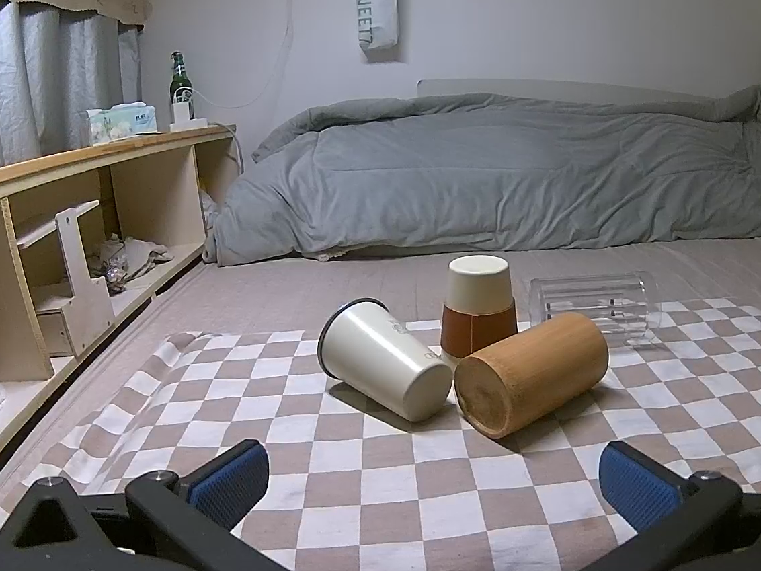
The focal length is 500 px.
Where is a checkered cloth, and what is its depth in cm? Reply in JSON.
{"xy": [373, 496], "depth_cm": 33.5}
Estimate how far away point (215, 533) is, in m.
0.074
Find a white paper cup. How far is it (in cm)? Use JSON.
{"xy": [366, 348], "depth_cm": 42.3}
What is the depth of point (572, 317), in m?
0.427
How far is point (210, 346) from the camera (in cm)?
56.0
